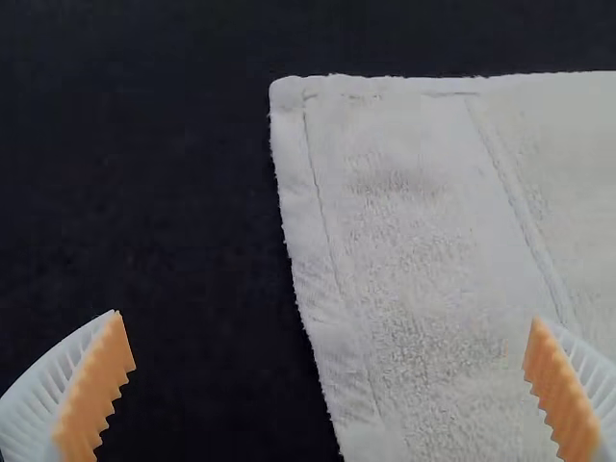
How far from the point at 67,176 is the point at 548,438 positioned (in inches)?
7.60

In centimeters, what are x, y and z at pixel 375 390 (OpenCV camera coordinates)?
(1.3, 4.4, 15.2)

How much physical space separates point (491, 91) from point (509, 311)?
0.333 feet

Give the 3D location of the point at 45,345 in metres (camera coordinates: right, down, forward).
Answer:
(-0.093, 0.034, 0.146)

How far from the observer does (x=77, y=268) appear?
16.0 cm

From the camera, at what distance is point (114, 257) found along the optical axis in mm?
163

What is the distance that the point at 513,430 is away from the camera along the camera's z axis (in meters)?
0.149

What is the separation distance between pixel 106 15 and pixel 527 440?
0.259m

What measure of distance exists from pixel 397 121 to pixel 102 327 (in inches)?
5.34

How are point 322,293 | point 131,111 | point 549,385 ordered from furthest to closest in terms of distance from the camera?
point 131,111, point 322,293, point 549,385

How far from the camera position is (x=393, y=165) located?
0.627ft

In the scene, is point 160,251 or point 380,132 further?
point 380,132

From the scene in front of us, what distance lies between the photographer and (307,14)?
0.228m

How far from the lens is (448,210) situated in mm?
184

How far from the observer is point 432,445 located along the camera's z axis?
0.477ft

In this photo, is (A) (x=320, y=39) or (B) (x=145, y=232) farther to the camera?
(A) (x=320, y=39)

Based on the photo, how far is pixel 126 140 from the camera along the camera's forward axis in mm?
186

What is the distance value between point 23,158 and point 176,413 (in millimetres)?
121

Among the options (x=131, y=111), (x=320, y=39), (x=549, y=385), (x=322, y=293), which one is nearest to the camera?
(x=549, y=385)

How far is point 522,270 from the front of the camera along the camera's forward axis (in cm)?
17.6

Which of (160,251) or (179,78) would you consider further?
(179,78)

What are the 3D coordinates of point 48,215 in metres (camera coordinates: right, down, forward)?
(-0.103, -0.009, 0.168)

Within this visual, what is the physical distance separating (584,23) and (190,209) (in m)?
0.248
